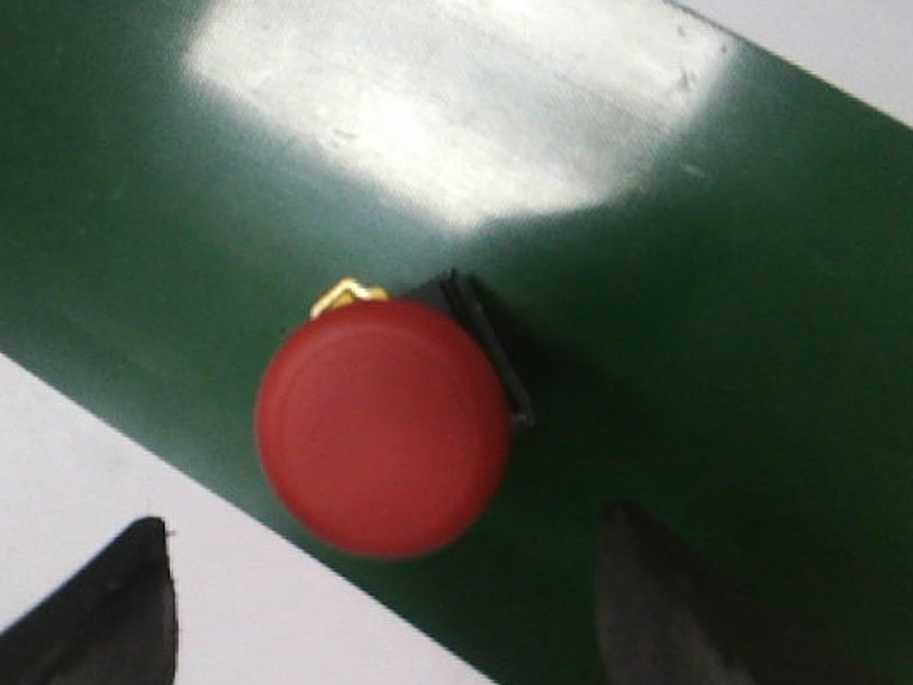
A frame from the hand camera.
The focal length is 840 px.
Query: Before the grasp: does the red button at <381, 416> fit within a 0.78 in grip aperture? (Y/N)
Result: N
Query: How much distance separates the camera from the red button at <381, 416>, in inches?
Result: 5.0 in
